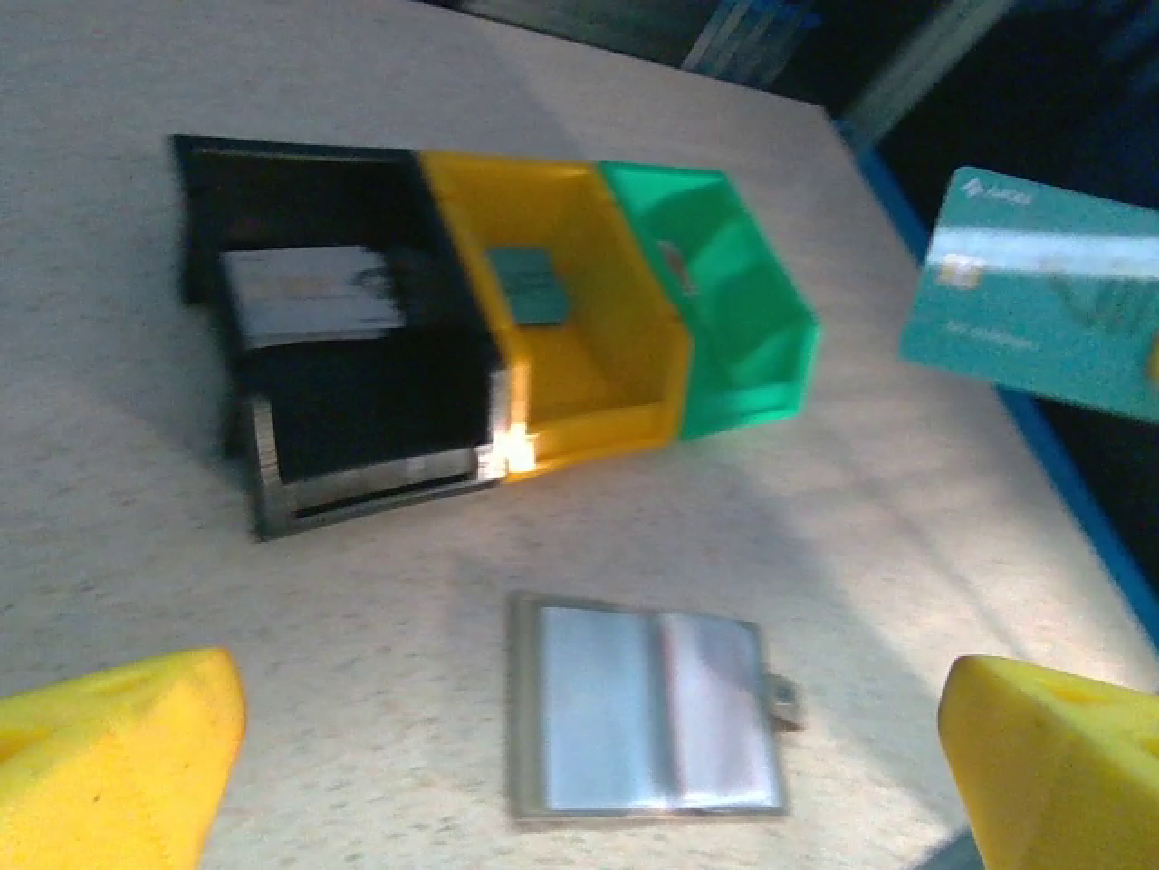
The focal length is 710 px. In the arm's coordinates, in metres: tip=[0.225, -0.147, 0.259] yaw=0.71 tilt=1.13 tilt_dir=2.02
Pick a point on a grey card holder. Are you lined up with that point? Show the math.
Grey card holder: at (645, 711)
Spot straight below the gripper: (293, 826)
Offset right in the picture ~ 0.159 m
Offset up in the picture ~ 0.059 m
Picture right, in the arm's axes = (cos(yaw), sin(yaw)) = (cos(0.71), sin(0.71)) = (0.758, 0.652)
Picture up, in the arm's axes = (-sin(yaw), cos(yaw)) = (-0.652, 0.758)
Move = offset right * picture right + offset up * picture up = 0.159 * (0.758, 0.652) + 0.059 * (-0.652, 0.758) = (0.082, 0.148) m
New position = tip + move = (0.225, -0.147) + (0.082, 0.148) = (0.307, 0.001) m
Length of the move = sqrt(0.082**2 + 0.148**2) = 0.169 m
Lined up (within 0.02 m)? 0.169 >= 0.02, so no
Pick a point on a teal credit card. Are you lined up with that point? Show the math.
Teal credit card: at (1036, 299)
Spot straight below the gripper: (293, 826)
Offset right in the picture ~ 0.131 m
Offset up in the picture ~ 0.117 m
Picture right, in the arm's axes = (cos(yaw), sin(yaw)) = (cos(0.71), sin(0.71)) = (0.758, 0.652)
Picture up, in the arm's axes = (-sin(yaw), cos(yaw)) = (-0.652, 0.758)
Move = offset right * picture right + offset up * picture up = 0.131 * (0.758, 0.652) + 0.117 * (-0.652, 0.758) = (0.023, 0.174) m
New position = tip + move = (0.225, -0.147) + (0.023, 0.174) = (0.248, 0.027) m
Length of the move = sqrt(0.023**2 + 0.174**2) = 0.176 m
Lined up (within 0.02 m)? 0.176 >= 0.02, so no
